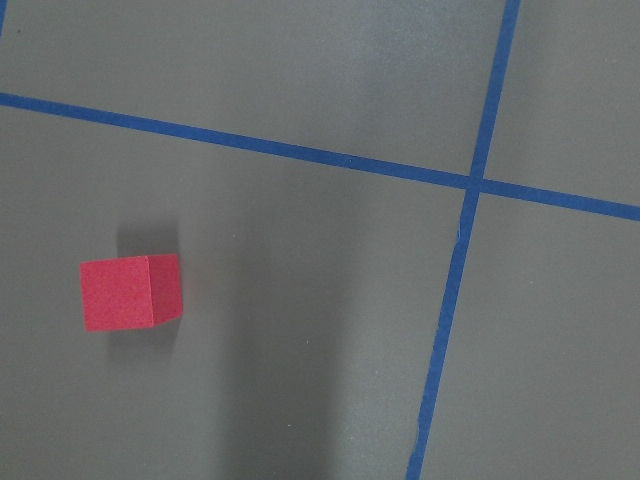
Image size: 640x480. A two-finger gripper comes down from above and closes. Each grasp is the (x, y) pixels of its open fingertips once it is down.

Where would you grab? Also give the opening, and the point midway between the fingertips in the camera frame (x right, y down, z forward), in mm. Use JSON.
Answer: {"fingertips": [[133, 234], [142, 343]], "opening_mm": 83, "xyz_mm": [-137, 38, 348]}

